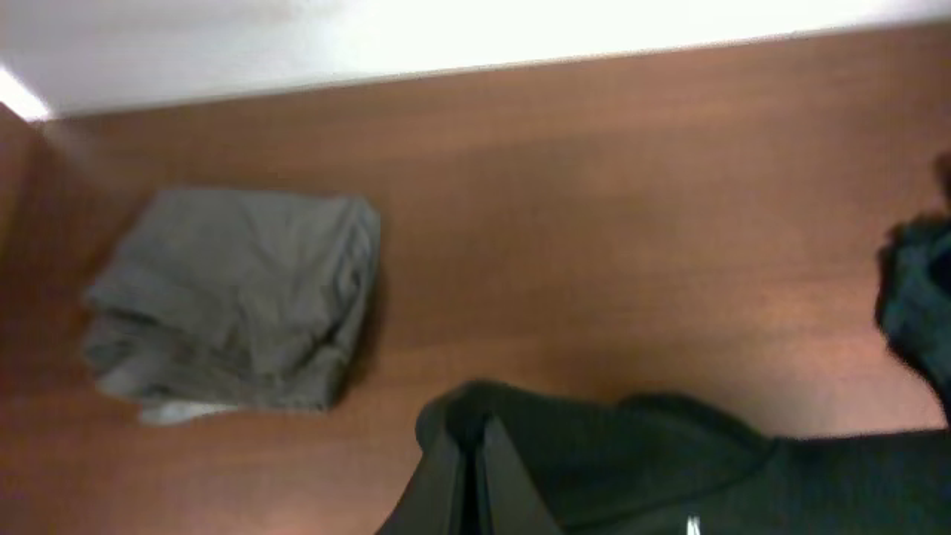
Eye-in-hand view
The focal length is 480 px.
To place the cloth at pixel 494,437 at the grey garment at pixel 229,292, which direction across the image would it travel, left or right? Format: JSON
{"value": "left"}
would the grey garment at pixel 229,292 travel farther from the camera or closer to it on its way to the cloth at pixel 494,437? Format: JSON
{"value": "closer"}
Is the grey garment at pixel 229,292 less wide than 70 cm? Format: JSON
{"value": true}
